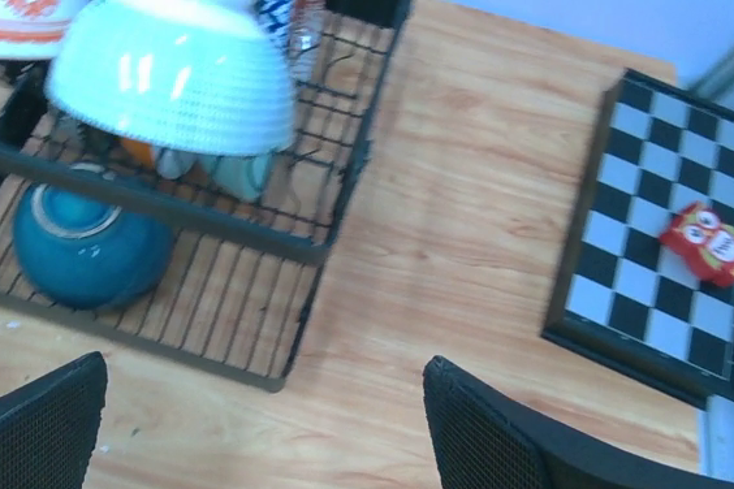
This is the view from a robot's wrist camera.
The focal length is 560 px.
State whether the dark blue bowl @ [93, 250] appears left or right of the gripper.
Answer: left
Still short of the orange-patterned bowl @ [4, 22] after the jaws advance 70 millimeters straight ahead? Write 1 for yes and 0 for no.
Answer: 1
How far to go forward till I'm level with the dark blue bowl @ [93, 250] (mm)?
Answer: 194 millimeters
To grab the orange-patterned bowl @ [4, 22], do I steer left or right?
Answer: left
